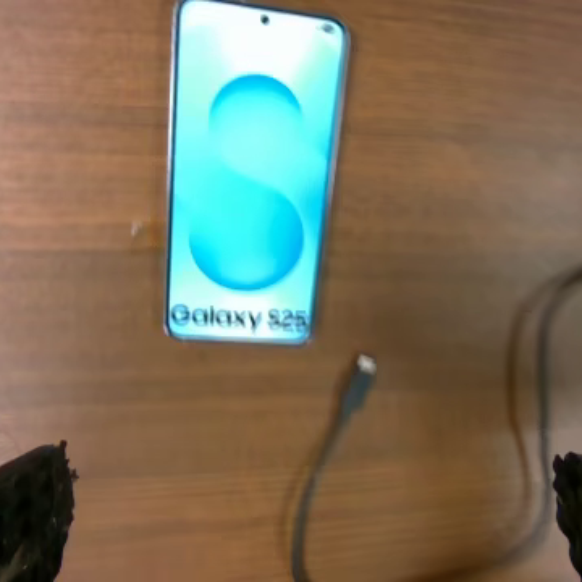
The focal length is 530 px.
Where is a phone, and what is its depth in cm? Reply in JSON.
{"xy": [257, 81], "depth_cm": 22.1}
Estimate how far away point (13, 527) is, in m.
0.079
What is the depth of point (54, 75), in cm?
21.1
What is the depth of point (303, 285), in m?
0.253
